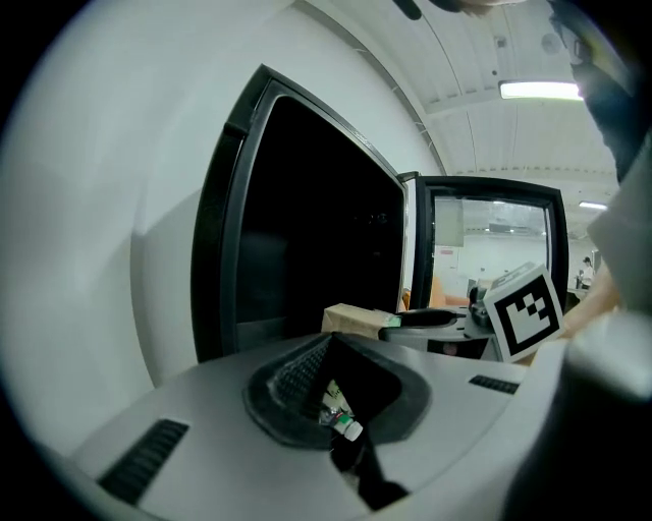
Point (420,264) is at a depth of 295 millimeters.
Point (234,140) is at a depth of 99 millimeters.
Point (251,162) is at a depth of 112 millimeters.
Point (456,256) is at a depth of 1896 millimeters.
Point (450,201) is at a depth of 291 millimeters.
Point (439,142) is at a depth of 1709 millimeters.
